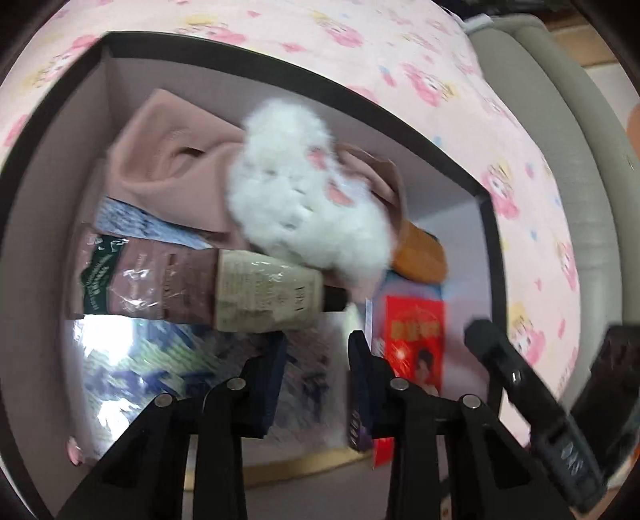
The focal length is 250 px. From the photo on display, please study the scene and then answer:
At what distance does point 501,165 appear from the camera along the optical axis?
29.8 cm

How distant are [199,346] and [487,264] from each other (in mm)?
249

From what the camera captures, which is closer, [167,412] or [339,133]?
[167,412]

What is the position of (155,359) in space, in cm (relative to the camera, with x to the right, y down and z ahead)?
(-9.1, 4.9, 11.2)

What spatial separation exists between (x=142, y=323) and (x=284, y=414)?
0.106 metres

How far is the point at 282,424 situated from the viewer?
143mm

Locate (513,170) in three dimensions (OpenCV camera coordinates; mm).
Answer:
(345, -178, 300)

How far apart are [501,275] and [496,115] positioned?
0.393m

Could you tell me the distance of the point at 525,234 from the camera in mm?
290

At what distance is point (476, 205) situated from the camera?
0.696ft

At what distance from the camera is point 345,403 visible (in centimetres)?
16.8

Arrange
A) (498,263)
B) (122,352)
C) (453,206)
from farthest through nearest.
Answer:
(453,206)
(498,263)
(122,352)

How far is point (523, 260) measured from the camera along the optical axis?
0.281m

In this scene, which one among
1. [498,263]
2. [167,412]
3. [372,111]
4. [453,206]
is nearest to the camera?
[167,412]

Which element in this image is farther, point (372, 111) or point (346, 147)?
point (346, 147)

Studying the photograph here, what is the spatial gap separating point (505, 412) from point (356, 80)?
0.496m

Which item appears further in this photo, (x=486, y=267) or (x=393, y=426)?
(x=486, y=267)

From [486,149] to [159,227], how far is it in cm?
44.3

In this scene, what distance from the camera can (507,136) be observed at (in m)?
0.305

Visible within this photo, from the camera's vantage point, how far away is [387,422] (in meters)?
0.065

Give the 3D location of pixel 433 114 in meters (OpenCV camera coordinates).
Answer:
(0.174, -0.235, 0.282)

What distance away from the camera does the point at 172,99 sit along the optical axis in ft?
0.330

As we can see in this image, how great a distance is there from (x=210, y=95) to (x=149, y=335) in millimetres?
148
